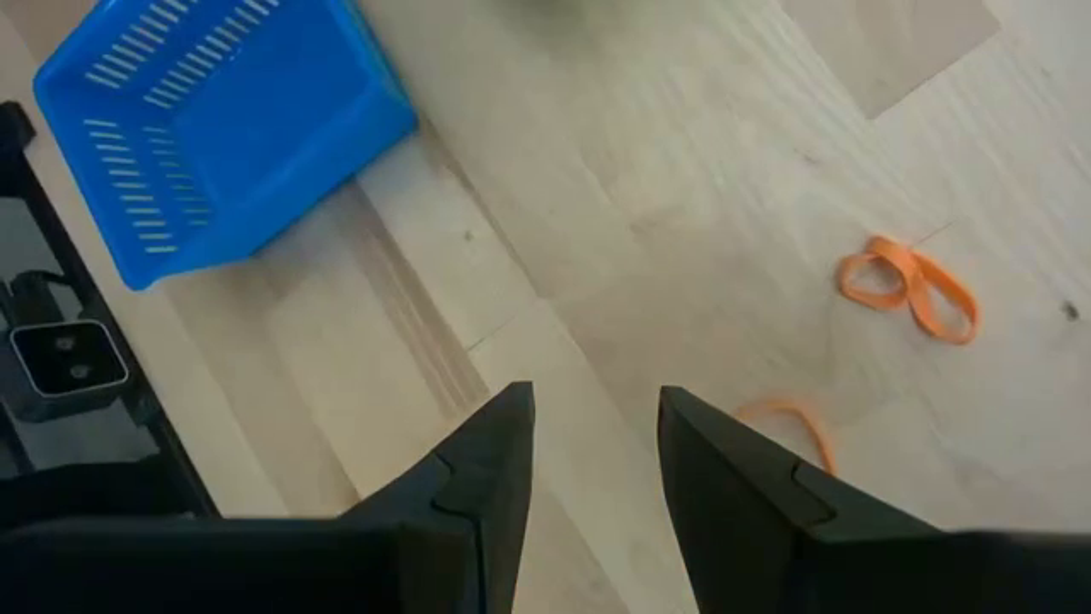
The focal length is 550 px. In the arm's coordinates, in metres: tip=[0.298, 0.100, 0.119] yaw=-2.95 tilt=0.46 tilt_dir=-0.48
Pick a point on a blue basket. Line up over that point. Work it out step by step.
Blue basket: at (222, 103)
Where the gripper would land: (683, 333)
Error right in the picture ≈ -0.235 m
Error up in the picture ≈ 0.112 m
Picture right, in the arm's axes = (cos(yaw), sin(yaw)) = (cos(-2.95), sin(-2.95)) = (-0.982, -0.190)
Picture up, in the arm's axes = (-sin(yaw), cos(yaw)) = (0.190, -0.982)
Move = error right × picture right + error up × picture up = -0.235 × (-0.982, -0.190) + 0.112 × (0.190, -0.982) = (0.252, -0.065) m
New position = tip + move = (0.298, 0.100) + (0.252, -0.065) = (0.550, 0.035) m
Length of the move = √(0.252² + (-0.065)²) = 0.260 m
Lined up already (within 0.02 m)? 0.260 ≥ 0.02, so no
